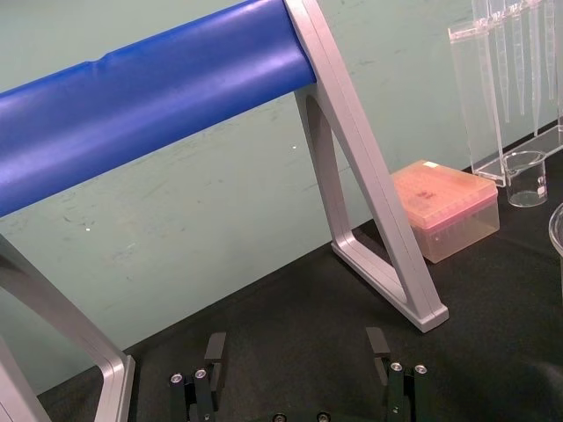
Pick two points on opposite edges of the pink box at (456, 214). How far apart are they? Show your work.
True size ≈ 8.8 cm
Endpoints: (434, 162), (469, 245)
Apparent size = sqrt((469 - 434)^2 + (245 - 162)^2) = 90 px
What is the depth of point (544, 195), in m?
0.320
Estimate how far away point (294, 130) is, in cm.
64.3
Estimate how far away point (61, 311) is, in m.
0.313
